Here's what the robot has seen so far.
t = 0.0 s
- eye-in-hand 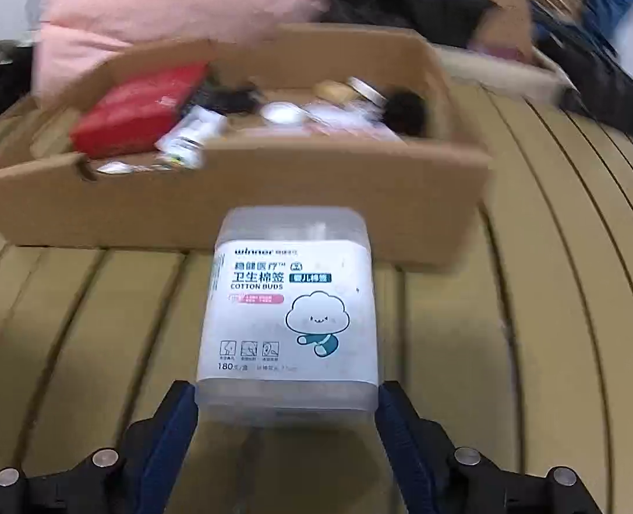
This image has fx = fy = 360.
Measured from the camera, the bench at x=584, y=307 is 6.4 in away.
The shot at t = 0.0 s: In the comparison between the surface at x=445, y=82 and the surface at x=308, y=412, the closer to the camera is the surface at x=308, y=412.
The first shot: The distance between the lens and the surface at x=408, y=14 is 13.2 in.
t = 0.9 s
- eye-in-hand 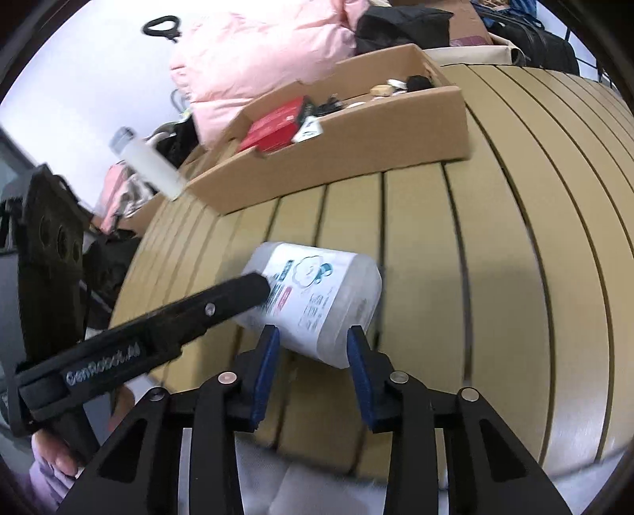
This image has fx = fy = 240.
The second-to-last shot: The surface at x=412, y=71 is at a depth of 10.9 in.
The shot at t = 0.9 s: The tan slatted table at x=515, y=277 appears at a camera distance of 4.4 in.
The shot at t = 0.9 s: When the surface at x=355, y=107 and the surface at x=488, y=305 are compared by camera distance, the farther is the surface at x=355, y=107.
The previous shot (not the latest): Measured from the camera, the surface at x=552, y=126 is 11.9 in away.
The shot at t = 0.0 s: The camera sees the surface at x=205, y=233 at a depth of 6.9 in.
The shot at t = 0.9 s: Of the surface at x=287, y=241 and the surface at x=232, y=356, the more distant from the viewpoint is the surface at x=287, y=241.
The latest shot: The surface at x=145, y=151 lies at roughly 15.1 in from the camera.
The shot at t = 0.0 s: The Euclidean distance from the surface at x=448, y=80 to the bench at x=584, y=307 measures 6.1 in.
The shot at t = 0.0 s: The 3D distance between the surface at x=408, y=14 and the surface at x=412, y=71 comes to 5.3 in.
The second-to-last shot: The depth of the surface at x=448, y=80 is 7.5 in.
